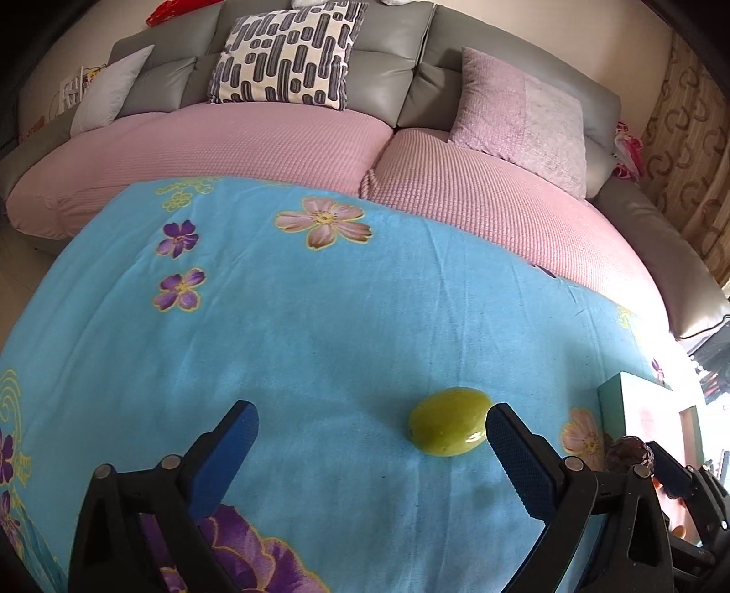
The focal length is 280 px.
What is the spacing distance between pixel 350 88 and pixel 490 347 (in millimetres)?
766

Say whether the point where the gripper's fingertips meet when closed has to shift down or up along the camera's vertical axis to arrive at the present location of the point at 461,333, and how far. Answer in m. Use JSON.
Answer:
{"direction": "up", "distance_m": 0.026}

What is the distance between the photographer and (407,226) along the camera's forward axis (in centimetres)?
26.3

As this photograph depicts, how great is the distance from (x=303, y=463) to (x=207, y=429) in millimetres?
56

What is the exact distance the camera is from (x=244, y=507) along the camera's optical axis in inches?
4.22

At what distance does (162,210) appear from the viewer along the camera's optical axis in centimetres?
20.8

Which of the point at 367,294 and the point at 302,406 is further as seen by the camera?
the point at 367,294

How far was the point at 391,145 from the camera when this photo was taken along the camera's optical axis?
0.553m

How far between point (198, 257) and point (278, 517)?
7.53 inches

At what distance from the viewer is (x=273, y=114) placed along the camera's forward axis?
0.435 meters

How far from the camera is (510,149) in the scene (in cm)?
49.6

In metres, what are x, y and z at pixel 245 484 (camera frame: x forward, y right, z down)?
(0.115, -0.063, 0.083)

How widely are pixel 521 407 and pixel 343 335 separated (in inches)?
5.41

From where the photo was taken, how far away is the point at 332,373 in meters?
0.163

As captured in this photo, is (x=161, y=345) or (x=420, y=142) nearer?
(x=161, y=345)

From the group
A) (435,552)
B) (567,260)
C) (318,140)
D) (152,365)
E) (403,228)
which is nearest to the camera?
(435,552)

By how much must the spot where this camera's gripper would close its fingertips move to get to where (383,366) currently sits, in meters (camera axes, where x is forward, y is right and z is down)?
(0.042, 0.009, -0.007)

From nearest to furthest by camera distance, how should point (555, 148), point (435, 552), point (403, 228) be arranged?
1. point (435, 552)
2. point (403, 228)
3. point (555, 148)

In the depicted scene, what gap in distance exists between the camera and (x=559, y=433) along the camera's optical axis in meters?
0.168

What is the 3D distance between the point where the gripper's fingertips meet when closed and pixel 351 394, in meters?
0.030

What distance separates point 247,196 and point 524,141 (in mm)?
610

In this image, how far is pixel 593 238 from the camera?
1.281 feet

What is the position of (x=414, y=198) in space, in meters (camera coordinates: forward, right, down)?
(0.344, 0.059, -0.164)

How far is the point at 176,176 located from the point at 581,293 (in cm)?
57.4

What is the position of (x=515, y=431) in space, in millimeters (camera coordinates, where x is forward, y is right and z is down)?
(86, 53, 40)

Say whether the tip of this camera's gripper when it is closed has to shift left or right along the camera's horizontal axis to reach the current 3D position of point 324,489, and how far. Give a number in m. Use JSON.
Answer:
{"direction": "left", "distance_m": 0.023}
